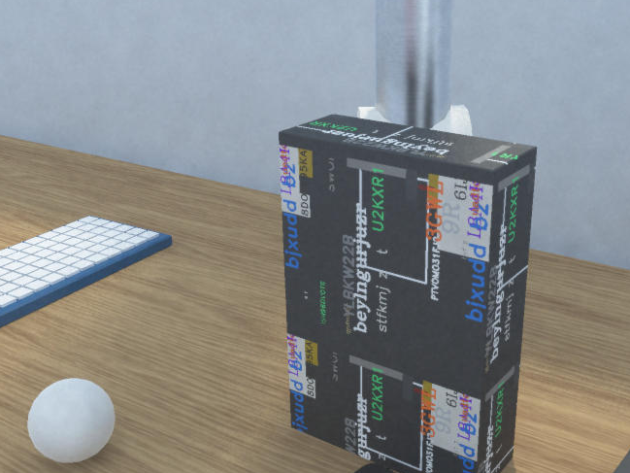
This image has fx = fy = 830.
Estimate depth: the point at x=604, y=207. [cm] Format: JSON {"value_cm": 86.4}
How far into the scene is the box seen at x=406, y=292, counting from the camera in cm? Format: JSON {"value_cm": 50.4}
Please compare the point at x=578, y=204 and the ball seen at x=71, y=421 and say which is nearer to the camera. Format: JSON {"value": "ball seen at x=71, y=421"}
i need the depth for the point at x=387, y=469
[cm] Format: JSON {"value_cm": 54.8}
Give me the range from the camera to the point at x=367, y=255. [cm] Format: JSON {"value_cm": 51.3}
I want to know how far the point at x=67, y=256 is from the camera. [cm] Format: JSON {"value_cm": 88.2}
Verify: the point at x=556, y=255 has smaller depth from the camera than the point at x=401, y=203. Format: JSON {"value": false}
What is the true 3D distance from the ball seen at x=71, y=421 to the box seen at x=406, y=292 in cm? Format: JSON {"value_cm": 23.7}
